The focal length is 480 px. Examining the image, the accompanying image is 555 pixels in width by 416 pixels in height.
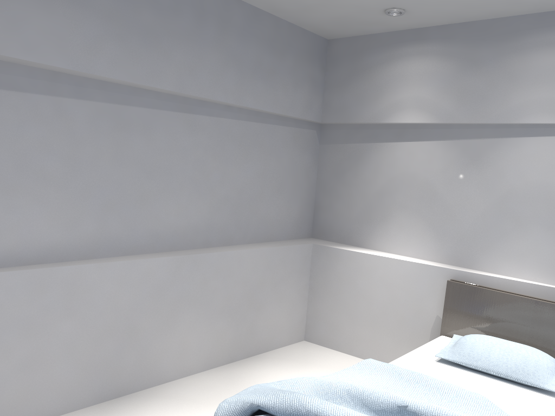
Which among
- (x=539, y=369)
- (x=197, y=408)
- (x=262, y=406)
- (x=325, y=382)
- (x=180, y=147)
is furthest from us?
(x=180, y=147)

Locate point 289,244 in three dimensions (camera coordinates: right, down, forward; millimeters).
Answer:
(106, 317, 4167)

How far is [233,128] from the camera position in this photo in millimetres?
3753

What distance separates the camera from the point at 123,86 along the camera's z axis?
3.02 meters

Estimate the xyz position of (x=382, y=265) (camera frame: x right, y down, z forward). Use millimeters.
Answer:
(861, 474, 3945)

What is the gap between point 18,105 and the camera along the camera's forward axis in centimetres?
258

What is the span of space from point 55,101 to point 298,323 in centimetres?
270

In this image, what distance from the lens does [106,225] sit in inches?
120

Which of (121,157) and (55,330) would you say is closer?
(55,330)

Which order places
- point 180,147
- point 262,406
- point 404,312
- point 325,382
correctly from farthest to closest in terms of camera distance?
point 404,312 > point 180,147 > point 325,382 > point 262,406

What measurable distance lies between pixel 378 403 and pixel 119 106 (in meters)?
2.26

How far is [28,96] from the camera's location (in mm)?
2611

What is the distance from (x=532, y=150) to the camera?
338 cm

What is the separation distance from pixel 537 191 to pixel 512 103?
65 centimetres

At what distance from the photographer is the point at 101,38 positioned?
8.93 feet

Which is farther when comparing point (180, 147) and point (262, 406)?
point (180, 147)

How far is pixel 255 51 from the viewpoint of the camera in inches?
145

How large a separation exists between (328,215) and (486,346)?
76.1 inches

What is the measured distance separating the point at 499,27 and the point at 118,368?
11.5ft

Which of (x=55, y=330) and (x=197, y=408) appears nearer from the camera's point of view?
(x=55, y=330)

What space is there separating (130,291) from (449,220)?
2.43 meters

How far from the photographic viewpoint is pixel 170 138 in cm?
333

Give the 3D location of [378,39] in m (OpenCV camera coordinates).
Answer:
(0.85, -1.42, 4.06)
